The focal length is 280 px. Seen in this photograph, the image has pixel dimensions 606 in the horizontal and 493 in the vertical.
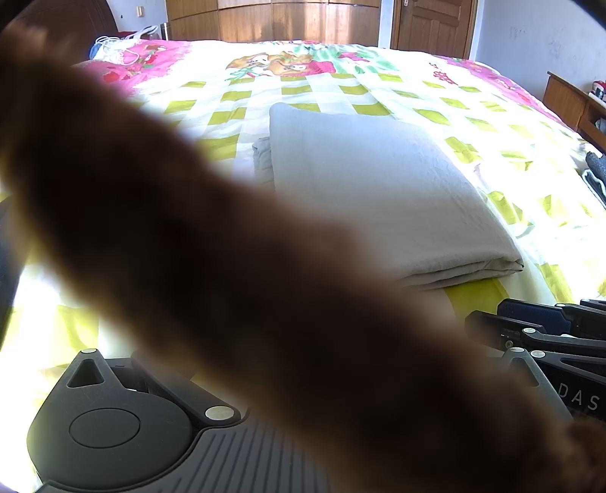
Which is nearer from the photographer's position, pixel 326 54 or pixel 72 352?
pixel 72 352

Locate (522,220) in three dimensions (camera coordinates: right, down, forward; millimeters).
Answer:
(247, -47, 248)

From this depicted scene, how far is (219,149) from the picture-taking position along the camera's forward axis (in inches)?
11.90

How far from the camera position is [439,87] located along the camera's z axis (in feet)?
1.747

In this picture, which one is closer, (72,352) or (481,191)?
(72,352)

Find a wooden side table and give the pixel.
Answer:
(571,101)

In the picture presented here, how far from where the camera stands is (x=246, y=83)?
0.504m

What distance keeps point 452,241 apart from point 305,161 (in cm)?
13.0

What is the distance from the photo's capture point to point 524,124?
1.375 ft

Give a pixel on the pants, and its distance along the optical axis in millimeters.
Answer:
(378, 189), 218 millimeters

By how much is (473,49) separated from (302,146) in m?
3.425

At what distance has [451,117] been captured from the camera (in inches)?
15.89

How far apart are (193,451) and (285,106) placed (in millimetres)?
288

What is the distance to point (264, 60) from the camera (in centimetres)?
65.2

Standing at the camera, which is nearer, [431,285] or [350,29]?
[431,285]

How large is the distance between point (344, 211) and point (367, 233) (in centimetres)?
2.5

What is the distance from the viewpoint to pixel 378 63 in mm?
649

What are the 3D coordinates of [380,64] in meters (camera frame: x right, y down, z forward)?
(0.216, -0.560, 0.640)

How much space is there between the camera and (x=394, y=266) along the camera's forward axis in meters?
0.167
